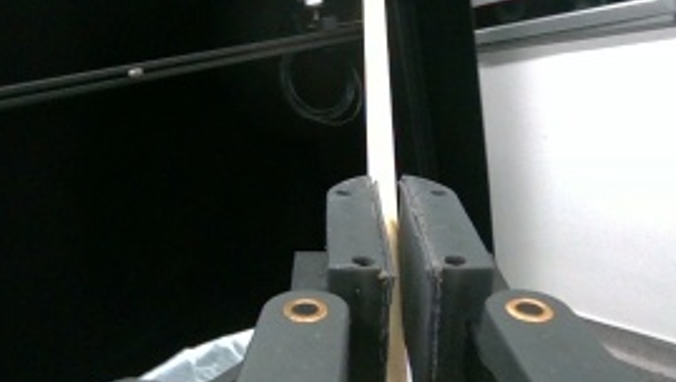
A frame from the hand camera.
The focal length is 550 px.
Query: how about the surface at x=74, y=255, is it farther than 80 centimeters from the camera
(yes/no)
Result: yes
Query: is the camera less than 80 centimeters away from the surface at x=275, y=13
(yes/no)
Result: no
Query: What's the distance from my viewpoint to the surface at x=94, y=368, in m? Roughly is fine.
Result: around 1.15 meters
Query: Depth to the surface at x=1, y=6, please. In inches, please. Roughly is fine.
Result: around 39 inches
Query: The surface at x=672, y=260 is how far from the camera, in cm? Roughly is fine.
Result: around 139 centimeters
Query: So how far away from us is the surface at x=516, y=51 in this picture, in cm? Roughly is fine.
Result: around 154 centimeters
